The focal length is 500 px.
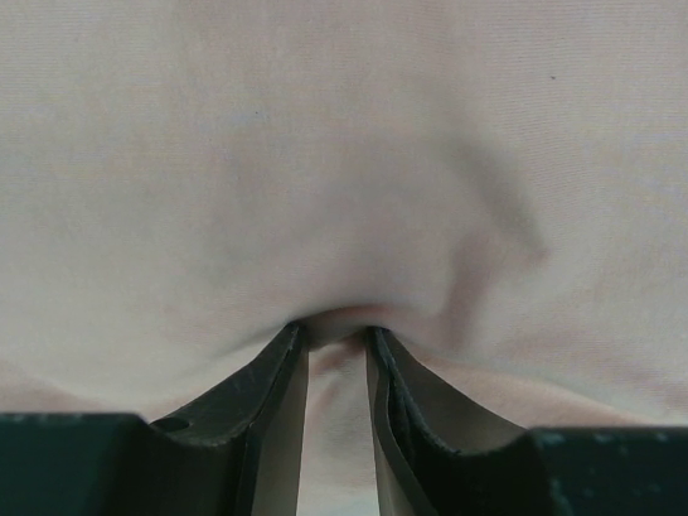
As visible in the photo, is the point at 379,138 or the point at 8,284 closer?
the point at 379,138

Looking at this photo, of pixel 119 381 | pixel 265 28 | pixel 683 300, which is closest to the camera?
pixel 265 28

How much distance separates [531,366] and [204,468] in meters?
0.128

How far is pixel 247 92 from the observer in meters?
0.114

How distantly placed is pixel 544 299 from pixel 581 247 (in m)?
0.018

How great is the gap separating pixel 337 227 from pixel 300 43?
0.045m

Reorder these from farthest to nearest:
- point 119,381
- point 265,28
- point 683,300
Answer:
point 119,381, point 683,300, point 265,28

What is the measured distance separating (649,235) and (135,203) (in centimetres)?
13.4

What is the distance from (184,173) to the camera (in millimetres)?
126

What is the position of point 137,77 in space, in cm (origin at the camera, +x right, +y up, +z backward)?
(-4.7, 4.1, -11.4)

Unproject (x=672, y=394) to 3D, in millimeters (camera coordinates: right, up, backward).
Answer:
(104, -43, -154)

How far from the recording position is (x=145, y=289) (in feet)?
0.479

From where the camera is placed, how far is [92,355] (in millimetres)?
160

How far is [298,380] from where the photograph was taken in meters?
0.121

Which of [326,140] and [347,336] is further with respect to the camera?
[347,336]

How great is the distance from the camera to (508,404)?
0.524 ft

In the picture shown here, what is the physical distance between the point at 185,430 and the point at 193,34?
0.274 feet

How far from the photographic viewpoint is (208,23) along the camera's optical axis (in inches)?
4.21

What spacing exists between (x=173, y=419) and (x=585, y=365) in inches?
4.93

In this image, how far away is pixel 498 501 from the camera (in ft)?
0.134

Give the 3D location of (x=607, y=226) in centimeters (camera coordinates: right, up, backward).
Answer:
(6.7, 0.8, -12.5)

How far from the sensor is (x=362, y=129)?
0.384ft

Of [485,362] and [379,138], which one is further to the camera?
[485,362]
